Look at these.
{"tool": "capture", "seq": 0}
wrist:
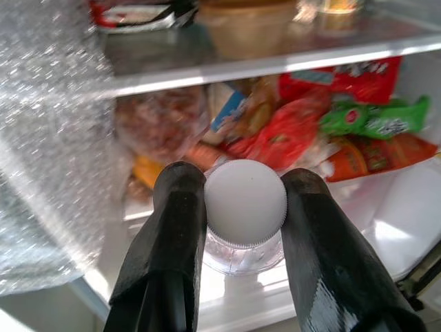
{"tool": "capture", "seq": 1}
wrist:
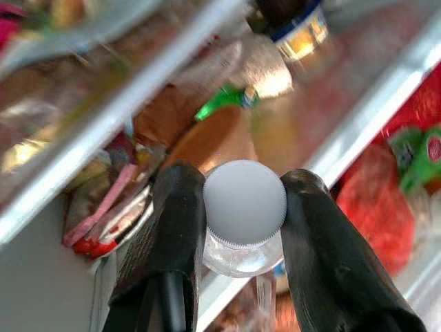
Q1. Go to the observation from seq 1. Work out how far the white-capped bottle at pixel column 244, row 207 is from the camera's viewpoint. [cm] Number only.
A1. 9.0

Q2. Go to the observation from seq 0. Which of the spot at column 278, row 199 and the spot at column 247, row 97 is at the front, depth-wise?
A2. spot at column 278, row 199

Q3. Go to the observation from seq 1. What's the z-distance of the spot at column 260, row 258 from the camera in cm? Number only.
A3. 10.2

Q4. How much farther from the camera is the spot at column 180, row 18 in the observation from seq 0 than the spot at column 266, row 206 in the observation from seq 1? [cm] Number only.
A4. 37.8

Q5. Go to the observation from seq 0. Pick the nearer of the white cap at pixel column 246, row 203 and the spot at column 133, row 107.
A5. white cap at pixel column 246, row 203

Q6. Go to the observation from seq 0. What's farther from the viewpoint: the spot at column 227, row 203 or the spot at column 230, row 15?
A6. spot at column 230, row 15

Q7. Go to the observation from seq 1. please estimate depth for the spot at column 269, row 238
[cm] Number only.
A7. 8.8

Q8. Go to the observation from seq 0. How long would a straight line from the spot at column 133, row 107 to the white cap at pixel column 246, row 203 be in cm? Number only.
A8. 32.8

